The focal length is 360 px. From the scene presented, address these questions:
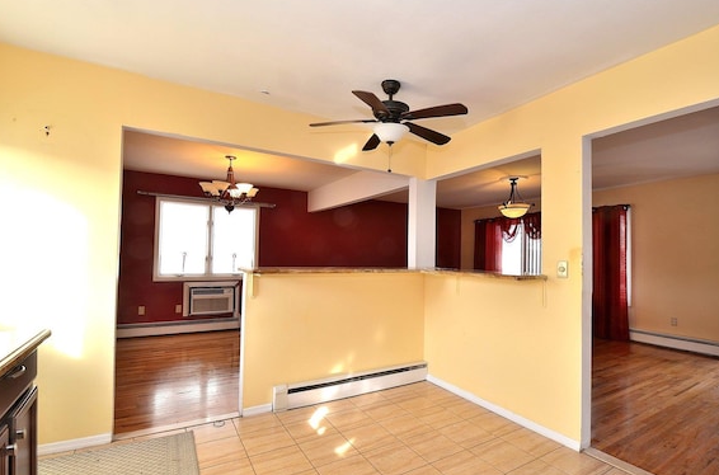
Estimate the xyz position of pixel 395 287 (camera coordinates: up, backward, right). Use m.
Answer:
(-0.50, -3.62, 0.37)

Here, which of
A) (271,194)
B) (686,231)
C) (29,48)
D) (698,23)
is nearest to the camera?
(698,23)

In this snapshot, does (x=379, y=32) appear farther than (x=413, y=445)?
No

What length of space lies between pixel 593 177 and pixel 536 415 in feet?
12.6

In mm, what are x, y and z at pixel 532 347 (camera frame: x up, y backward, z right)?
(-824, -2670, 1303)

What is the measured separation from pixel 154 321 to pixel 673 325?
24.8ft

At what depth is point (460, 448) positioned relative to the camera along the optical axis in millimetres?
2362

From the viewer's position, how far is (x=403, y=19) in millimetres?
1849

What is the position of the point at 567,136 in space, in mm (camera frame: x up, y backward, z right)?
(711, -2510, 1467)

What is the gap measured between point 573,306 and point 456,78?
5.71 feet

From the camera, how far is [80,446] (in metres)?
2.36

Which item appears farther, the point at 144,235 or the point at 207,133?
the point at 144,235

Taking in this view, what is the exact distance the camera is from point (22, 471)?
4.30 ft

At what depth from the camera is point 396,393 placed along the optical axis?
3.34m

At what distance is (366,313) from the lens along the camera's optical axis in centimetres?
346

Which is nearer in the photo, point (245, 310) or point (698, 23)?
point (698, 23)

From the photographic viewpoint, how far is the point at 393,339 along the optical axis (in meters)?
3.59

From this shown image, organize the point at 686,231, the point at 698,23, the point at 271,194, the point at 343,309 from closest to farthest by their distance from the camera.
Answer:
the point at 698,23 → the point at 343,309 → the point at 686,231 → the point at 271,194

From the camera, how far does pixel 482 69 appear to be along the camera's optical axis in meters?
2.32

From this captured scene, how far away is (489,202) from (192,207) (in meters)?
5.54

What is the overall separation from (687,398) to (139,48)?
513cm

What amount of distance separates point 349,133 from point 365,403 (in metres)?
2.40

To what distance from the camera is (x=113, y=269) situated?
8.20ft
